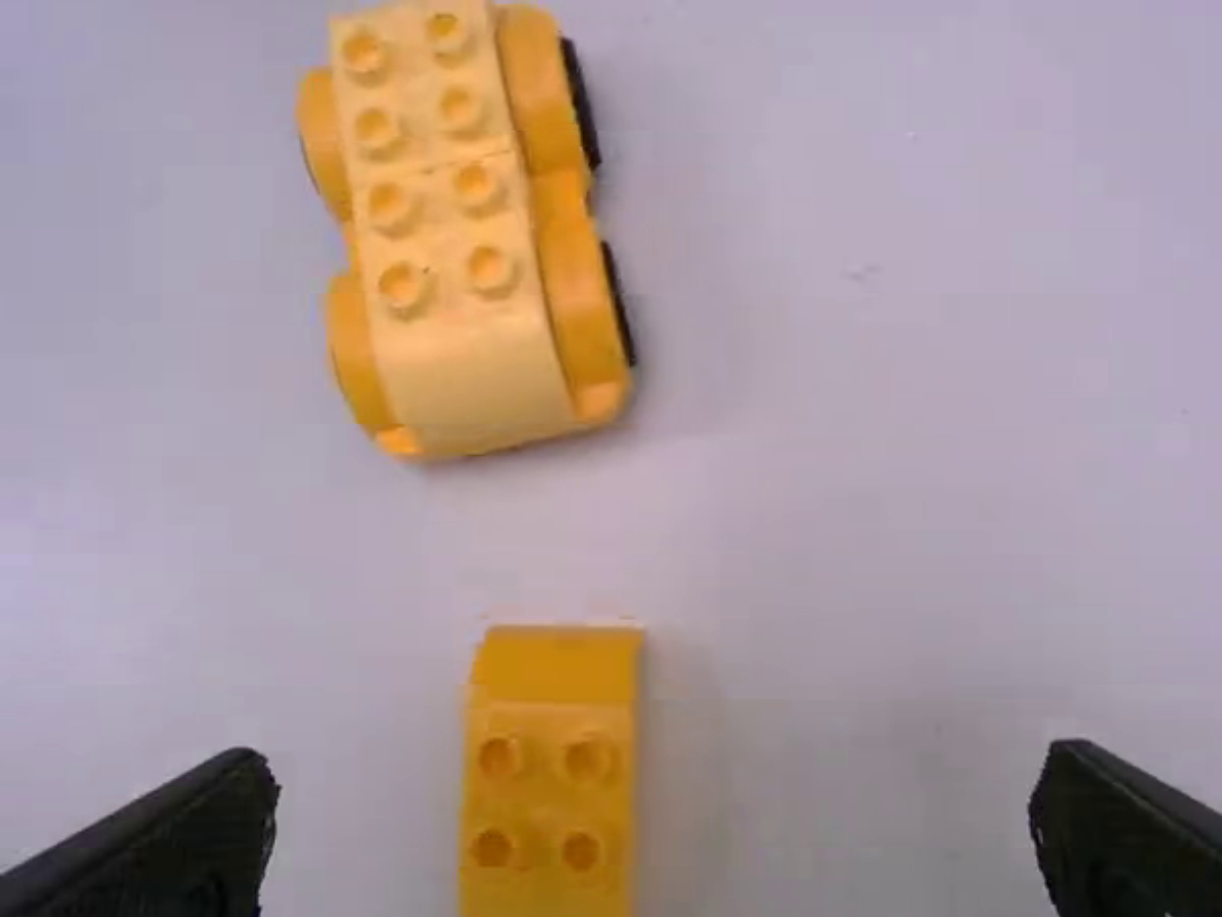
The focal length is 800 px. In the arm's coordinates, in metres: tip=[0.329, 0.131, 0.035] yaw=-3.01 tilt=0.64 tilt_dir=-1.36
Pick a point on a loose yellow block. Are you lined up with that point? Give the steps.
Loose yellow block: pixel (552, 818)
Going straight down, the gripper lands at: (681, 729)
Error right in the image ≈ -0.022 m
Error up in the image ≈ -0.013 m
Image right, in the arm's axes = (cos(yaw), sin(yaw)) = (cos(-3.01), sin(-3.01)) = (-0.991, -0.131)
Image up, in the arm's axes = (-sin(yaw), cos(yaw)) = (0.131, -0.991)
Move = error right × image right + error up × image up = -0.022 × (-0.991, -0.131) + (-0.013) × (0.131, -0.991) = (0.020, 0.016) m
Goal = tip + move = (0.329, 0.131) + (0.020, 0.016) = (0.349, 0.147) m
Length of the move = √(0.020² + 0.016²) = 0.026 m
Lined up (within 0.02 m)? 0.026 ≥ 0.02, so no
